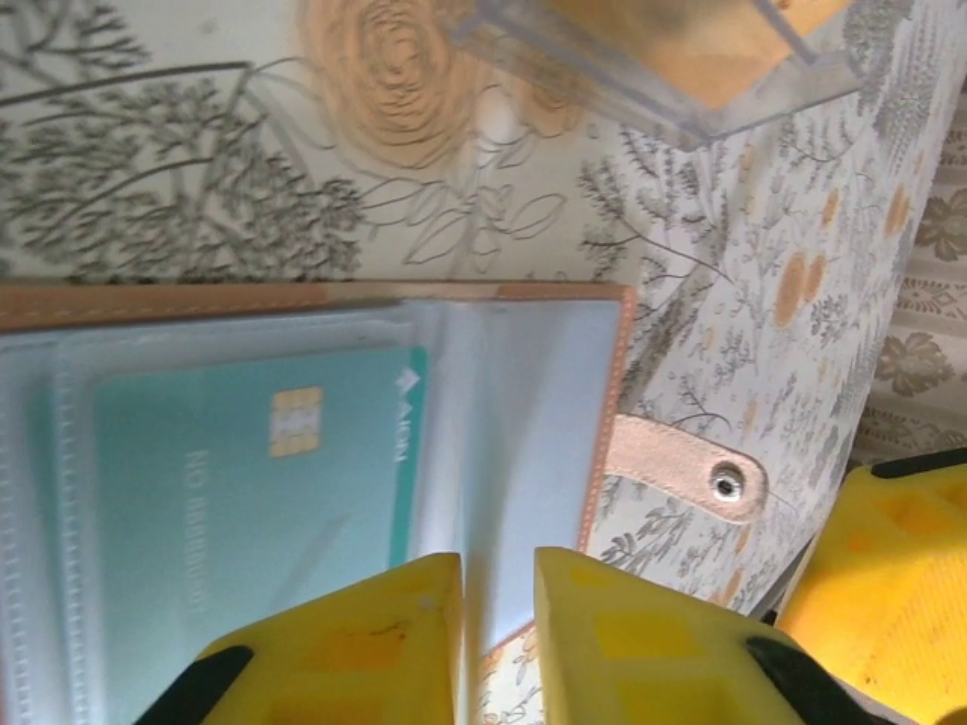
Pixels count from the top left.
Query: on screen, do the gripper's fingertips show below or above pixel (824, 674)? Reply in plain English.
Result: The gripper's fingertips appear above pixel (824, 674) in the image.
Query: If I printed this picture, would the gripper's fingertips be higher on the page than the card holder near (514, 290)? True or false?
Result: False.
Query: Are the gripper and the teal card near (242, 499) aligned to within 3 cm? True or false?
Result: False.
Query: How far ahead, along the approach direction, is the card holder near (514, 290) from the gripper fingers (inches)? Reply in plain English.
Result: Counting only the direction the gripper points, the card holder near (514, 290) is ahead of the jaw tips by 2.4 in.
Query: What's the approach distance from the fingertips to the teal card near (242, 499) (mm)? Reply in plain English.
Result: Measured along the approach axis, the fingertips are short of the teal card near (242, 499) by 7 mm.
